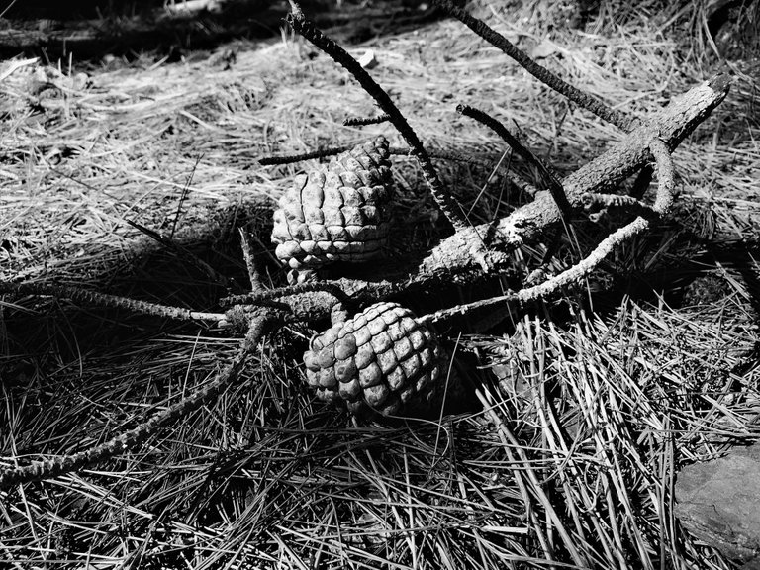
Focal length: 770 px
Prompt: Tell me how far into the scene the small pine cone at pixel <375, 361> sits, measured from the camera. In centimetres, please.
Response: 46.6

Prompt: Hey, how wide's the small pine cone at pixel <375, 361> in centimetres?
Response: 8.2

